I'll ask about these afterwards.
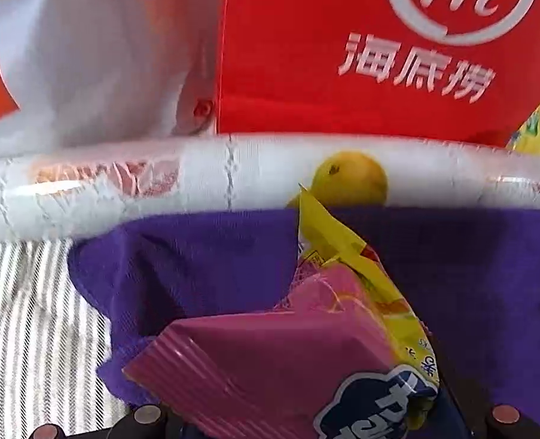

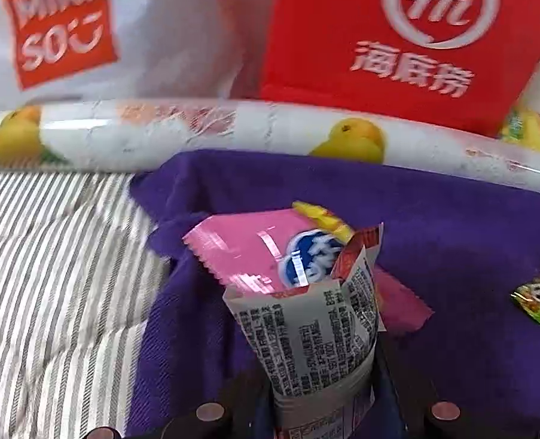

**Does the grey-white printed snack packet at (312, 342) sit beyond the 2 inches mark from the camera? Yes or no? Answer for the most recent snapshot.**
Yes.

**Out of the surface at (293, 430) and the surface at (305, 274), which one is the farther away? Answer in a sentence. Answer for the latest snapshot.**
The surface at (305, 274) is the more distant one.

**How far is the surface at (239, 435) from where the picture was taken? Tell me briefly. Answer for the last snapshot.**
2.7 inches from the camera.

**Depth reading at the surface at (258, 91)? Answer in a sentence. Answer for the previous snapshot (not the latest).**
I'd estimate 8.0 inches.

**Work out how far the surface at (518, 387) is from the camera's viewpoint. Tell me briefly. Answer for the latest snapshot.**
6.9 inches.

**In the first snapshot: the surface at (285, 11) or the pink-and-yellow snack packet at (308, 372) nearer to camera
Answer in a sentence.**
The pink-and-yellow snack packet at (308, 372) sits closer.

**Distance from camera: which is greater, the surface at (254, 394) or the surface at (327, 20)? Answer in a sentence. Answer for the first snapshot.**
The surface at (327, 20), it's more distant.

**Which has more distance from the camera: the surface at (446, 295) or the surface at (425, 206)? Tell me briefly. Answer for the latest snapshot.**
The surface at (425, 206).

